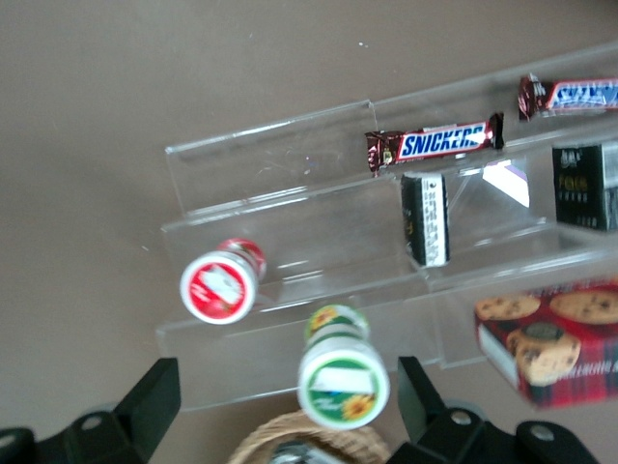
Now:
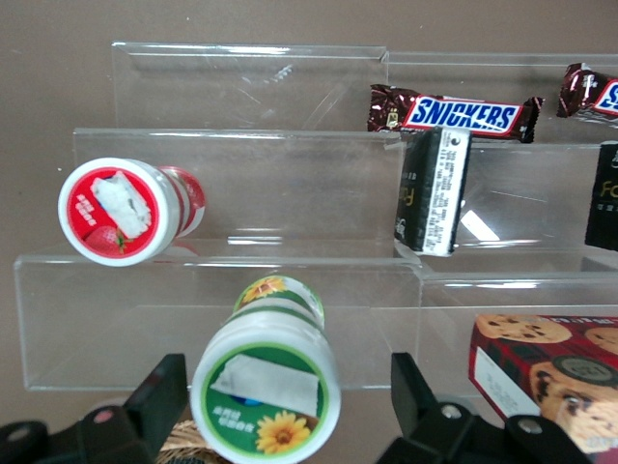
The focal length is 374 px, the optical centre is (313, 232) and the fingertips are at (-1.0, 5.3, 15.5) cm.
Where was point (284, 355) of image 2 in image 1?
[348, 363]
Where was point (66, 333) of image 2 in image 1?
[198, 370]
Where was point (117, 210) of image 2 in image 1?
[219, 288]
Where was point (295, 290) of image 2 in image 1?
[344, 314]
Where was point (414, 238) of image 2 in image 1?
[419, 256]
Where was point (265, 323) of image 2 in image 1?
[332, 346]
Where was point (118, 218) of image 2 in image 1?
[221, 294]
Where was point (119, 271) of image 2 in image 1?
[228, 324]
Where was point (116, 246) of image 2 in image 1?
[223, 311]
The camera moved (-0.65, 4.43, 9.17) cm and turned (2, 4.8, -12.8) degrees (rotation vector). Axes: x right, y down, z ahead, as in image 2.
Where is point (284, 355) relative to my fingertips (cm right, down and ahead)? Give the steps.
Same point in image 1: (348, 363)
Lens distortion: small
Corrected for the turn = (348, 363) rotated by (-2, -4.8, 12.8) degrees = (285, 379)
Shift in y = 379 - 355 = 24 px
Pixels from centre = 379 - 232 = 147 px
Depth = (focal length * move down - pixels from centre * move ahead) / shift = (374 * 4.43 - 147 * 9.17) / 24 = (1656.82 - 1347.99) / 24 = 308.83 / 24 = 12.9 cm
Right of the camera = (x - centre x) * depth / focal length = (284 - 313) * 12.9 / 374 = -1.0 cm
Down from the camera = (y - centre y) * depth / focal length = (355 - 232) * 12.9 / 374 = 4.2 cm
From the fingertips = (right, down, depth) - fingertips = (-1.0, 4.2, 12.9) - (-1.0, 5.3, 15.5) = (0.0, -1.1, -2.6) cm
Between the fingers? maybe
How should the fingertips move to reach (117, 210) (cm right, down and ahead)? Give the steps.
Same point in image 1: (219, 288)
Lens distortion: small
Corrected for the turn = (219, 288) rotated by (-2, -4.8, 12.8) degrees = (173, 276)
Shift in y = 276 - 210 = 66 px
Pixels from centre = 276 - 232 = 44 px
Depth = (focal length * move down - pixels from centre * move ahead) / shift = (374 * 4.43 - 44 * 9.17) / 66 = (1656.82 - 403.48) / 66 = 1253.34 / 66 = 19.0 cm
Right of the camera = (x - centre x) * depth / focal length = (117 - 313) * 19.0 / 374 = -10.0 cm
Down from the camera = (y - centre y) * depth / focal length = (210 - 232) * 19.0 / 374 = -1.1 cm
From the fingertips = (right, down, depth) - fingertips = (-10.0, -1.1, 19.0) - (-1.0, 5.3, 15.5) = (-9.0, -6.4, 3.5) cm
Between the fingers? no
